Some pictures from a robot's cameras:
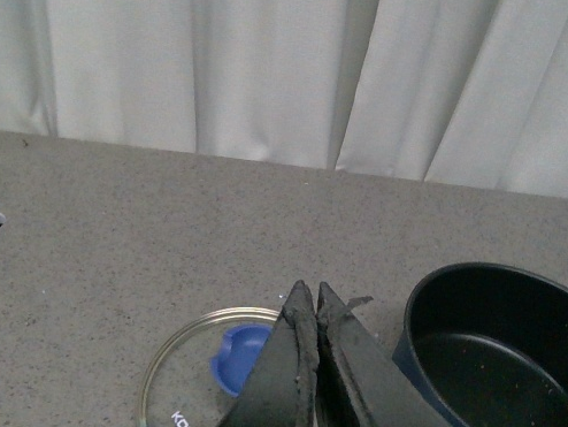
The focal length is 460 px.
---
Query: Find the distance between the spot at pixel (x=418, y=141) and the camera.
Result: Close to 62.7 cm.
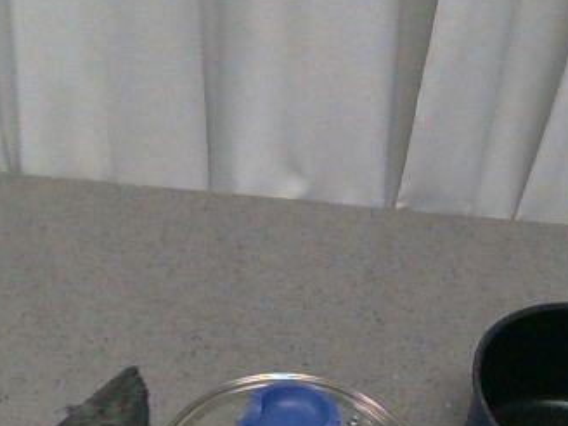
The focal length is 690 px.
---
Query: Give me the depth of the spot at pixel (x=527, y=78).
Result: Roughly 65.2 cm from the viewpoint.
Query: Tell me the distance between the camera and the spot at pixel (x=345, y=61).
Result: 64.8 cm from the camera.
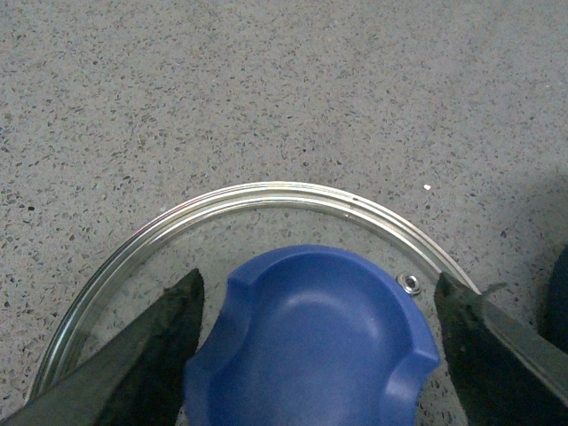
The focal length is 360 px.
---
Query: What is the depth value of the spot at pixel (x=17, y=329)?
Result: Maybe 12.5 cm.
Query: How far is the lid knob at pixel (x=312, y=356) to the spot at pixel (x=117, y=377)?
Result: Just about 4.6 cm.
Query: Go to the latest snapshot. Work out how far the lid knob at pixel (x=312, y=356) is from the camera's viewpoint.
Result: I'd estimate 9.0 cm.
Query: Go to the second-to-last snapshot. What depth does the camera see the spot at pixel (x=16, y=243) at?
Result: Maybe 63.7 cm.
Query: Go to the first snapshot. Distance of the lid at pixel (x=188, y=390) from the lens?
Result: Somewhere near 35.6 cm.
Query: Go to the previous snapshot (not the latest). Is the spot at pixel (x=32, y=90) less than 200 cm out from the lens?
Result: Yes.
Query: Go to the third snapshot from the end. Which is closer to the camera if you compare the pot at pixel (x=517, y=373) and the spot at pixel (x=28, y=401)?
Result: The spot at pixel (x=28, y=401), I think.
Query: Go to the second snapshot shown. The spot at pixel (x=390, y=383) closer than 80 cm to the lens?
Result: Yes.
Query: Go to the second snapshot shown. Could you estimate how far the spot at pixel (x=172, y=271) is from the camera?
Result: About 60.7 cm.
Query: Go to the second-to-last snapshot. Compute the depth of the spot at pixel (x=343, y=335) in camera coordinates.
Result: Approximately 54.1 cm.
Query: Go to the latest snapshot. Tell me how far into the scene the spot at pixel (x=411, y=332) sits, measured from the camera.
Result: I'd say 8.6 cm.
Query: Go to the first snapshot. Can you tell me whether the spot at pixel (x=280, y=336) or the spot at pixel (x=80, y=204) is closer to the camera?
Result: That would be the spot at pixel (x=280, y=336).
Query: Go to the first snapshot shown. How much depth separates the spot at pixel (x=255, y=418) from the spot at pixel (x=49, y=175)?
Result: I'd say 50.8 cm.
